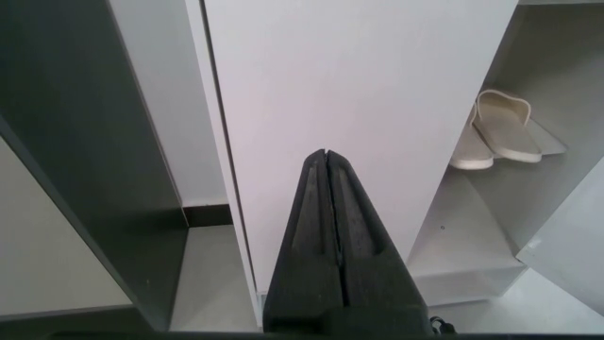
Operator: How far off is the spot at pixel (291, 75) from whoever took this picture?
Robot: 24.1 cm
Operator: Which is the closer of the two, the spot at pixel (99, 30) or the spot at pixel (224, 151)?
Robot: The spot at pixel (224, 151)
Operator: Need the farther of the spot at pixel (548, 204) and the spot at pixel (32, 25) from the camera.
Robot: The spot at pixel (548, 204)
